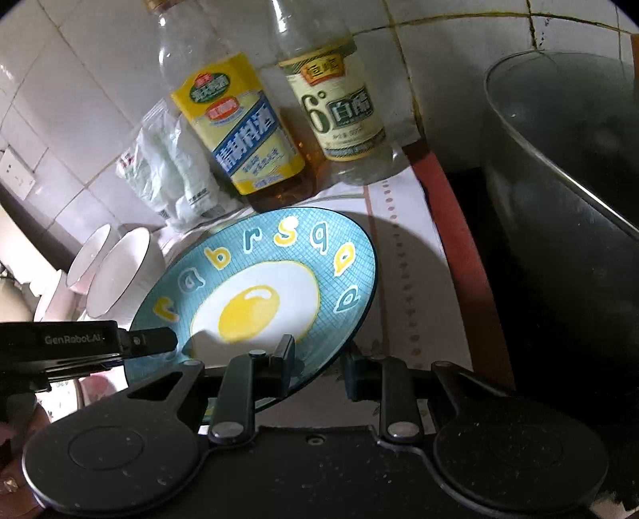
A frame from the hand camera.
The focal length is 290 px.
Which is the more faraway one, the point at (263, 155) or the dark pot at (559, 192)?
That would be the point at (263, 155).

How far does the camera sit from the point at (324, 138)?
It's 239 mm away.

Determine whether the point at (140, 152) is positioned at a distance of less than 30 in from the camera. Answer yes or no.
Yes

